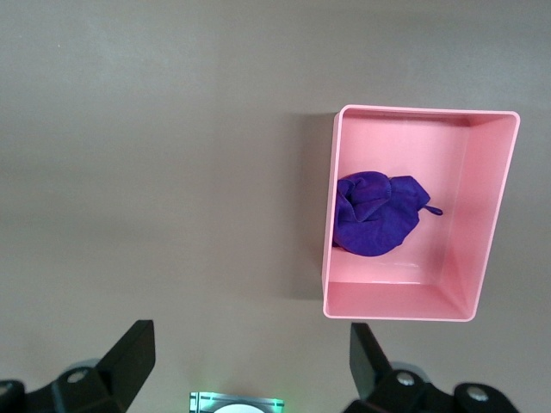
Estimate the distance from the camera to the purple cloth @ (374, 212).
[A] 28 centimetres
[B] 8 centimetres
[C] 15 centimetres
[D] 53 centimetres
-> [D] 53 centimetres
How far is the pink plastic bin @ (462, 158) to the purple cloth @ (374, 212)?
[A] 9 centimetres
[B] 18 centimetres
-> [B] 18 centimetres
